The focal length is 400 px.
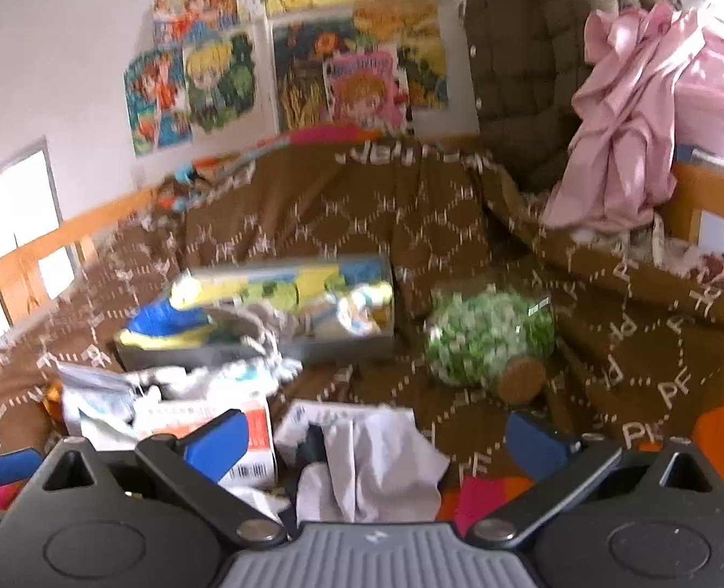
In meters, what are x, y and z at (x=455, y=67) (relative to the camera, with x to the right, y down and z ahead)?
(0.283, -0.710, 1.090)

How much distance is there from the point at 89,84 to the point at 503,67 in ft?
4.743

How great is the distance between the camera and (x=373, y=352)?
0.429 m

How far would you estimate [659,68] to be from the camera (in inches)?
15.99

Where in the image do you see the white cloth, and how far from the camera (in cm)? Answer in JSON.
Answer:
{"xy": [367, 465], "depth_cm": 27.8}

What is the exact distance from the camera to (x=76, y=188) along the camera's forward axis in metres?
1.306

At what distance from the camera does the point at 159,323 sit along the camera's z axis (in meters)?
0.544

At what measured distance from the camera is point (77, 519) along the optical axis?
4.7 centimetres

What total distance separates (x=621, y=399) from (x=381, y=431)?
0.190m

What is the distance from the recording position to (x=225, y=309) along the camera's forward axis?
0.493 m

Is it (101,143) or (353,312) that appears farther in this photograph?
(101,143)

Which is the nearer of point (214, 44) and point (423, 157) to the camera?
point (423, 157)

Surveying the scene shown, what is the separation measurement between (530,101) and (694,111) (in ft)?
1.400

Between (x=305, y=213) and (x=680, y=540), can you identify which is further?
(x=305, y=213)

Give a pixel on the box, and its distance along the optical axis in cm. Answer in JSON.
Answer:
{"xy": [263, 318], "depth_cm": 47.0}

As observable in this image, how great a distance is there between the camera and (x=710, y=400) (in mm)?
190

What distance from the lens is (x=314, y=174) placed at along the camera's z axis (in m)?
0.789

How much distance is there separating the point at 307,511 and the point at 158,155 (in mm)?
1371

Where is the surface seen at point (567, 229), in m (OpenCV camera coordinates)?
(0.298, -0.097, 0.529)
